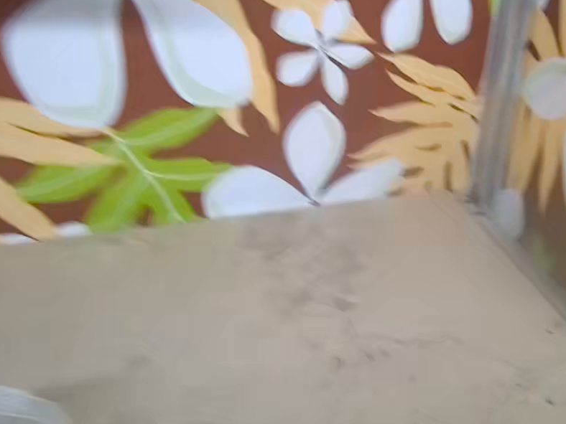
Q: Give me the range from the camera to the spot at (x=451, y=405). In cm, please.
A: 32 centimetres
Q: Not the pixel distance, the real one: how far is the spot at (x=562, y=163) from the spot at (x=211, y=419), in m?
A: 0.40 metres
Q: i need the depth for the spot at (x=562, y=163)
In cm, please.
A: 47 centimetres
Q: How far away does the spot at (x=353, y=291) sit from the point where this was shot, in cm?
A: 44 centimetres
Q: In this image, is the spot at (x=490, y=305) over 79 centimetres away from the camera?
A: No
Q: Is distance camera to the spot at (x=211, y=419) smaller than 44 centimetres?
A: Yes
